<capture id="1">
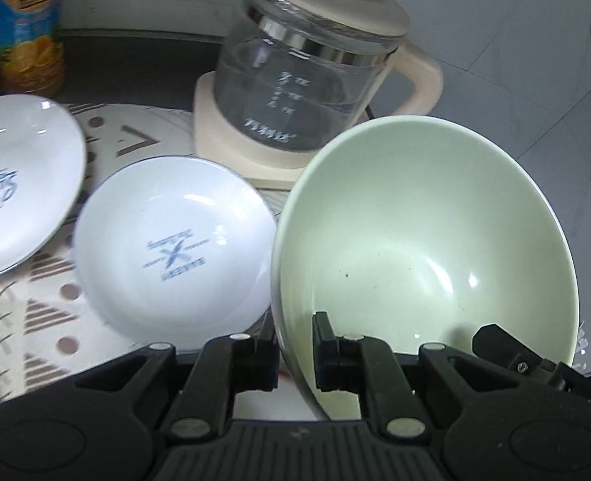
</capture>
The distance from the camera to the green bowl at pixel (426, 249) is 20.4 centimetres.
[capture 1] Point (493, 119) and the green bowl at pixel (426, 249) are 55.1 centimetres apart.
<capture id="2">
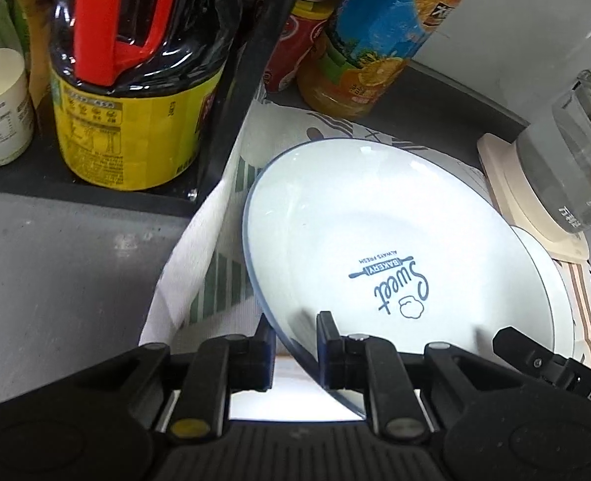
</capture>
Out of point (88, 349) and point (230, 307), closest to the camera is point (88, 349).
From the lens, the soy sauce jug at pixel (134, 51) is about 12.8 centimetres away.
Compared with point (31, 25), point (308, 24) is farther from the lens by 11.7 centimetres.
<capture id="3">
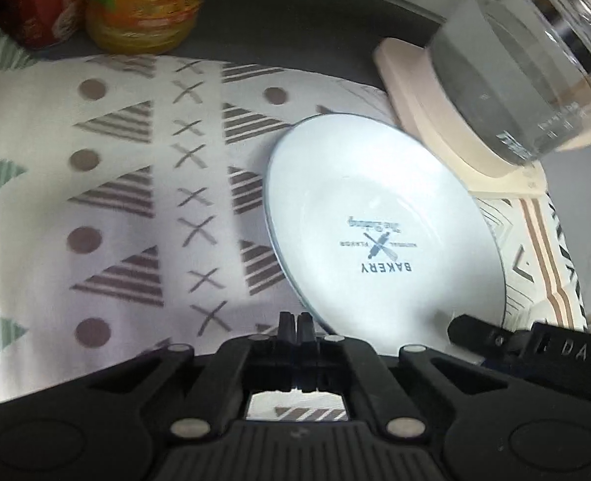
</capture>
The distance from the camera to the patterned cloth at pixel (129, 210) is 17.5 centimetres.
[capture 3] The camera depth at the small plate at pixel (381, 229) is 23.1 centimetres.
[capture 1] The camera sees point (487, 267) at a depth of 19.2 centimetres.
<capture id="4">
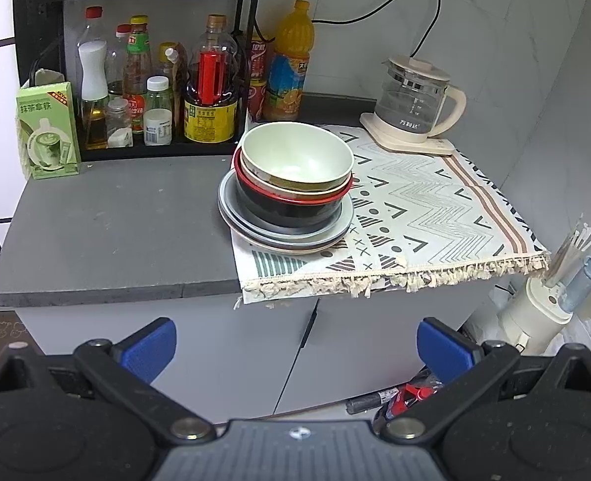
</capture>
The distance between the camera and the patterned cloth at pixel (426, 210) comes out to 64.5 centimetres.
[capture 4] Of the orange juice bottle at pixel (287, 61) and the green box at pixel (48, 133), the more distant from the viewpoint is the orange juice bottle.
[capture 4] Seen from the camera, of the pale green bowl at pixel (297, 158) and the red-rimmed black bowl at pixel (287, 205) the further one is the pale green bowl.
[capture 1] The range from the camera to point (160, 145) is 34.1 centimetres.
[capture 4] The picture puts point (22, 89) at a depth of 42.9 centimetres.
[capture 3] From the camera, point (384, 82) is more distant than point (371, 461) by 23.9 centimetres.
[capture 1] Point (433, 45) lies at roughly 45.1 centimetres from the camera.
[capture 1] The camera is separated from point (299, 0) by 21.2 centimetres.
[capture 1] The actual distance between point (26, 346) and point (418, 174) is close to 29.2 centimetres.
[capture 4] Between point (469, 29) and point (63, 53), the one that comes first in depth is point (63, 53).
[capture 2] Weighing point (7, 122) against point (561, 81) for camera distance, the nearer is point (7, 122).
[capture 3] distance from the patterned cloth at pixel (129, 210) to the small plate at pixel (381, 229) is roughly 15.1 centimetres
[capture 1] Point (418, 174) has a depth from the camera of 18.1 centimetres.
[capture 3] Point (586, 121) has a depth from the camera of 21.0 centimetres.
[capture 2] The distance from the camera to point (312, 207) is 22.0 centimetres.
